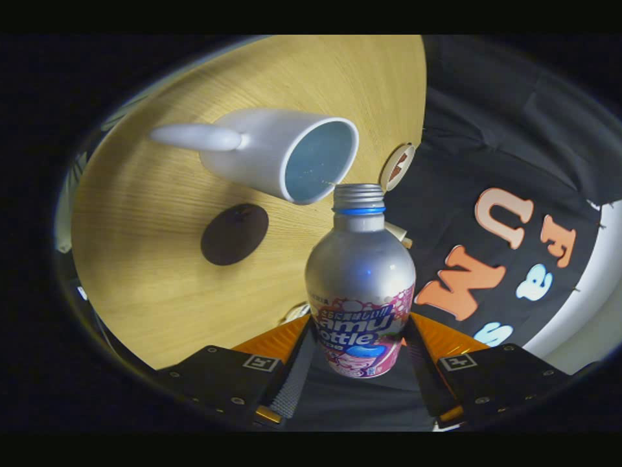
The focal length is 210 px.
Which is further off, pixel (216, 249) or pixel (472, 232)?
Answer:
pixel (472, 232)
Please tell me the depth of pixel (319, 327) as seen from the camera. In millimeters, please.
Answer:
125 millimeters
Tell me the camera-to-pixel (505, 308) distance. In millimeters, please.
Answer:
554 millimeters
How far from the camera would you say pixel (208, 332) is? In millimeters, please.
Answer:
267 millimeters
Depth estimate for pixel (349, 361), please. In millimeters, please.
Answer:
120 millimeters
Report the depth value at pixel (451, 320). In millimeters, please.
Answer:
666 millimeters
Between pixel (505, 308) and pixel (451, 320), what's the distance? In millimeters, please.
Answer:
283 millimeters
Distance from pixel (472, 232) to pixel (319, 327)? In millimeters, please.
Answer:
839 millimeters
